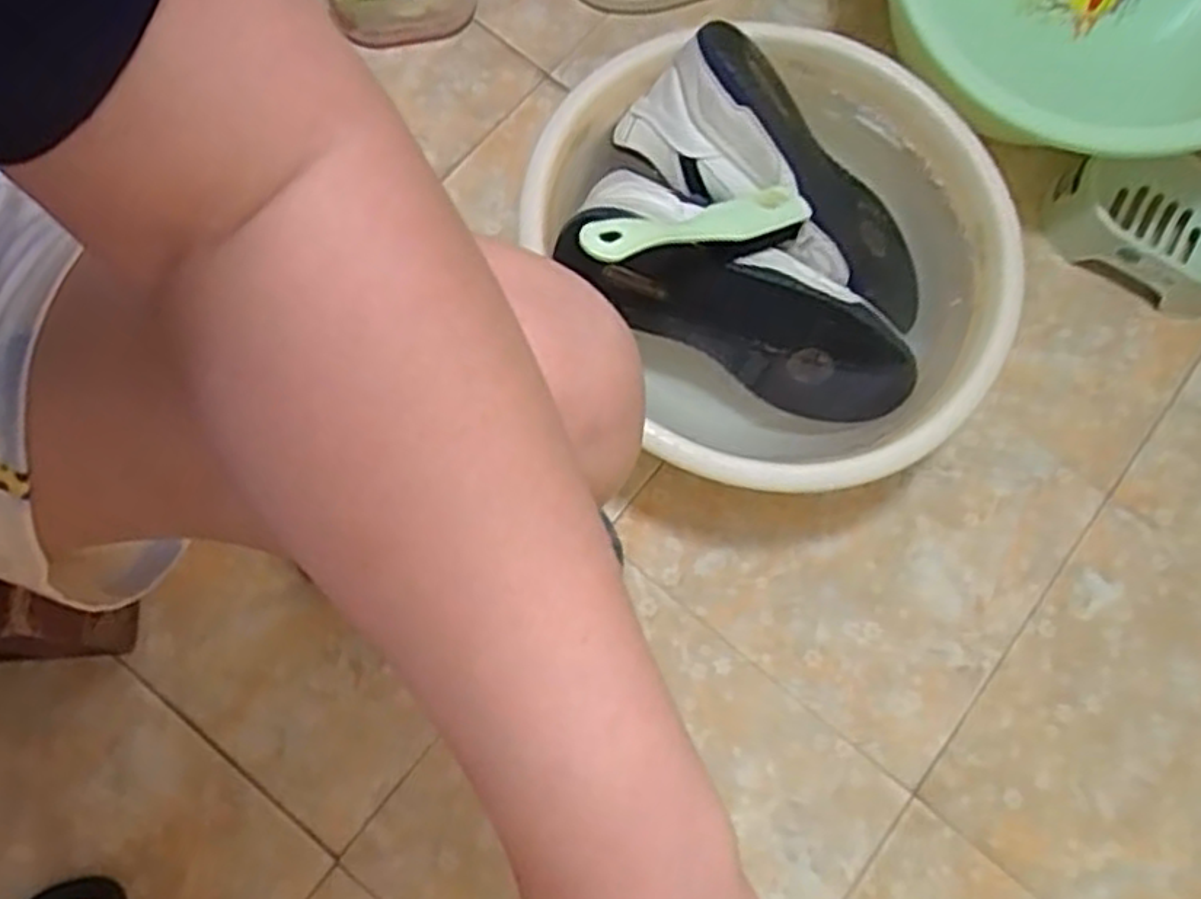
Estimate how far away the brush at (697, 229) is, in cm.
56.5
